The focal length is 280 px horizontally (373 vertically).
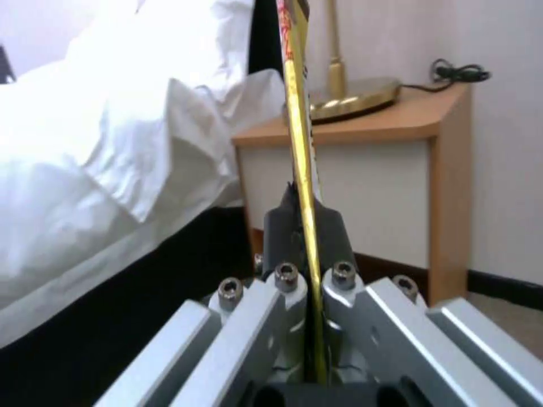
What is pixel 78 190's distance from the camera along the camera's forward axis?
0.415 metres

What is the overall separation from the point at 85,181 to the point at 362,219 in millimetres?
436

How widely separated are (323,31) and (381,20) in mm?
162

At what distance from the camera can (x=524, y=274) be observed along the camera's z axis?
66.8cm

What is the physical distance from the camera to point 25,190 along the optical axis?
376 millimetres

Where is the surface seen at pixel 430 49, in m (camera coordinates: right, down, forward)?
(0.382, -0.279, 0.661)

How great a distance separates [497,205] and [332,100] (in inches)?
19.64

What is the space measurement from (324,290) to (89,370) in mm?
599

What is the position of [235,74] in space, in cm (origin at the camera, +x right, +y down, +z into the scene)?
(-9.4, -24.7, 70.2)

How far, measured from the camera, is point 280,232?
0.386 feet

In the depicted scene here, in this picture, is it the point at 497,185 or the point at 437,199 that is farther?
the point at 497,185

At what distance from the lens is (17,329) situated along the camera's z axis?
372 mm

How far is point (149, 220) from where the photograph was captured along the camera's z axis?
47.5 centimetres

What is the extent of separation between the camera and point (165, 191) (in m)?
0.475

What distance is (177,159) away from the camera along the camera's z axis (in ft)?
1.501

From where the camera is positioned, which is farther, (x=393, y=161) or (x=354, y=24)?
(x=354, y=24)

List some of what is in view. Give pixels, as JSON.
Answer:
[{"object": "yellow wrapper", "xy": [298, 113]}]

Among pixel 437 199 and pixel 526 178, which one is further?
pixel 526 178
